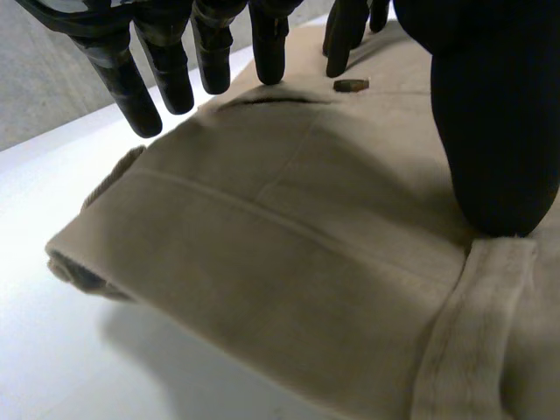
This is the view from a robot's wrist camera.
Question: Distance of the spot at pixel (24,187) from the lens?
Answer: about 31.8 centimetres

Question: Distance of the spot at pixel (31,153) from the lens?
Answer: about 43.4 centimetres

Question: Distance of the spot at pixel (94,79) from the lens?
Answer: about 55.6 centimetres

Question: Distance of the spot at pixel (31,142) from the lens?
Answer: about 49.7 centimetres

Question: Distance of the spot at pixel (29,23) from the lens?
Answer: about 48.6 centimetres

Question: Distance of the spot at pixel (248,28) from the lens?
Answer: about 69.3 centimetres

